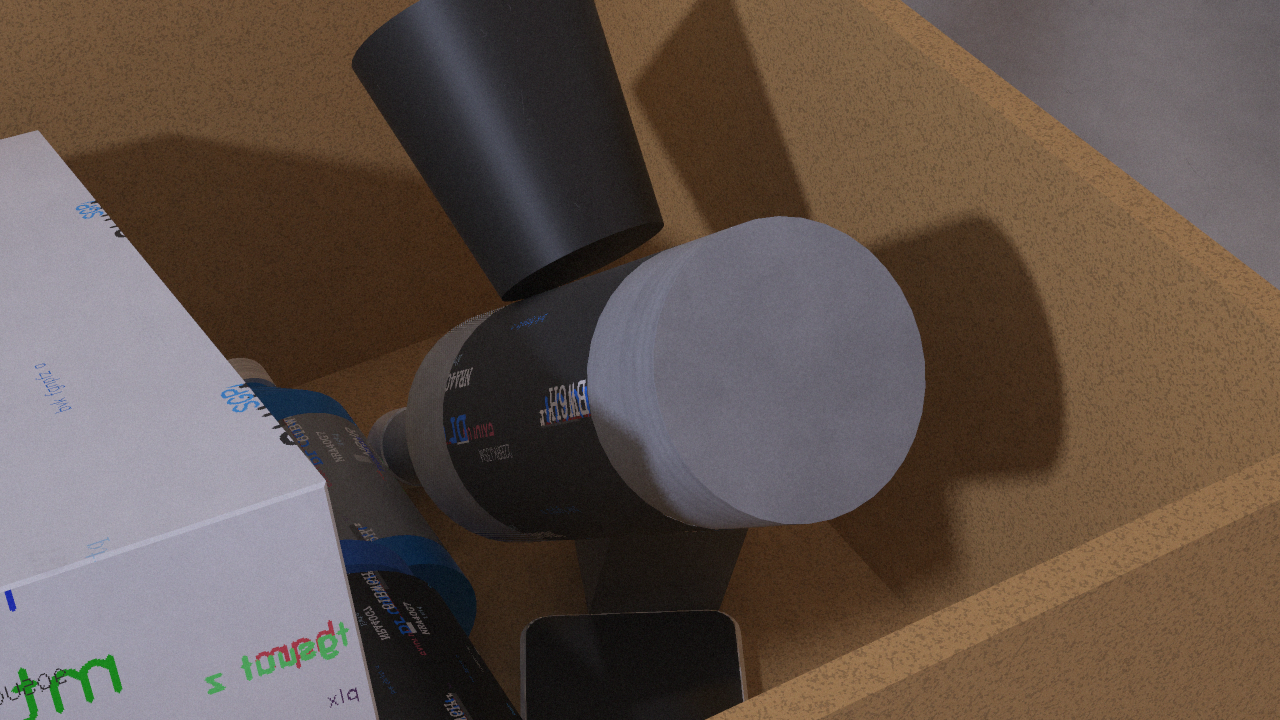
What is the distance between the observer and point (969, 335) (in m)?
0.648

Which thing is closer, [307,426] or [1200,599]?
[1200,599]

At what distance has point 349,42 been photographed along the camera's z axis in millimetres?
755

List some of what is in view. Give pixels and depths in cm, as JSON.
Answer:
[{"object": "cup", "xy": [516, 133], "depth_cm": 60.2}]

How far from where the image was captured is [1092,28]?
1.041 metres

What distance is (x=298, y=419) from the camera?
73.1 cm

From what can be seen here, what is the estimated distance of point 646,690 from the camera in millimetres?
706

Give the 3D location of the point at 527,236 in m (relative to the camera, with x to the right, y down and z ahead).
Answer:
(-0.032, -0.035, 0.606)

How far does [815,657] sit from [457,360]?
17.7 centimetres

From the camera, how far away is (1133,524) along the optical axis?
0.471m

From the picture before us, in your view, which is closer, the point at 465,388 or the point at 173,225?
the point at 465,388

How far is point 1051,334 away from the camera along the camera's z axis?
1.998 ft

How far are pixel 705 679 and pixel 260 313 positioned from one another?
8.99 inches

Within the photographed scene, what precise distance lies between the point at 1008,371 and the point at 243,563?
0.961ft

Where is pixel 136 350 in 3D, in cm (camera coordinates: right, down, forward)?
(-11.7, -0.2, 49.3)

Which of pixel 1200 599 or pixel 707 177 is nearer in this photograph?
pixel 1200 599

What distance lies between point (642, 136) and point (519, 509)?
230 mm

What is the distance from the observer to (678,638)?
724 mm
